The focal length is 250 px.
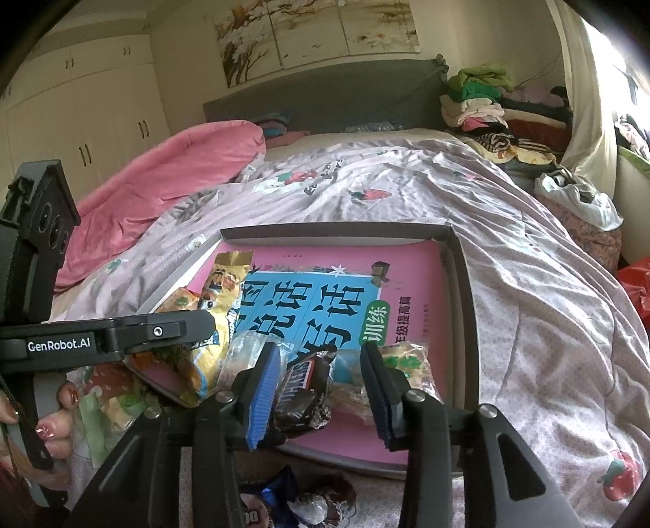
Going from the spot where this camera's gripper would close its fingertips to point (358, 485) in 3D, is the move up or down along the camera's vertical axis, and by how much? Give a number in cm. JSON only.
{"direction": "down", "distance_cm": 7.7}

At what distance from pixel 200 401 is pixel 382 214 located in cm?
32.8

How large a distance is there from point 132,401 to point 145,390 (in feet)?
0.065

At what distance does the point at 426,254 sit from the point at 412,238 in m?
0.028

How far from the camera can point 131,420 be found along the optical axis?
0.464 feet

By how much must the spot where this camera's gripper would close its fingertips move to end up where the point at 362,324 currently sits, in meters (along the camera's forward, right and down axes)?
(0.062, 0.031, -0.005)

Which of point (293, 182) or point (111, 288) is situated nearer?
point (111, 288)

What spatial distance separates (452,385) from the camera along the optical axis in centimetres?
13.4

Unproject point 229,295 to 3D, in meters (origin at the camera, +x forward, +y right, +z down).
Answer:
(0.151, -0.059, 0.007)

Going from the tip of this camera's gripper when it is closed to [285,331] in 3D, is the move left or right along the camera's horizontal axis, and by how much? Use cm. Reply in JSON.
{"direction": "left", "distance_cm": 3.1}

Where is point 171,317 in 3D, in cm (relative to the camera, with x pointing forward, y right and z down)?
(12.3, -8.6, 1.9)

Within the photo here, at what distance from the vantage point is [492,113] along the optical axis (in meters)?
0.934

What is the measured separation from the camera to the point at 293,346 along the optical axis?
18.6 cm

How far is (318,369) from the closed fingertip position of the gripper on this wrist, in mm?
12

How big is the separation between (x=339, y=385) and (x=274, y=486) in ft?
0.230

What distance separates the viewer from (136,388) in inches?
6.48

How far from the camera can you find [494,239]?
24.0 centimetres

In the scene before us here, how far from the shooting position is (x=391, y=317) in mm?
192

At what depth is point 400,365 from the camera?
12.1 centimetres

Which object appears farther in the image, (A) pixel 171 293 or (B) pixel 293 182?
(B) pixel 293 182

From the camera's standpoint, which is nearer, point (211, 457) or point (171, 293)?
point (211, 457)

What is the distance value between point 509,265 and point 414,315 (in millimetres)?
126

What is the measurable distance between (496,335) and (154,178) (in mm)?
881

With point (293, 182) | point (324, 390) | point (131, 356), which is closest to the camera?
point (324, 390)

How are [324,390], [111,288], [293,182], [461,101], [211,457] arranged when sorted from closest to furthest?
[211,457] → [324,390] → [111,288] → [293,182] → [461,101]

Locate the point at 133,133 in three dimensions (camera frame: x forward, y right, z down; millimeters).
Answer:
(1642, -1938, -1542)

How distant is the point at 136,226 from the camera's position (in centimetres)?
53.8
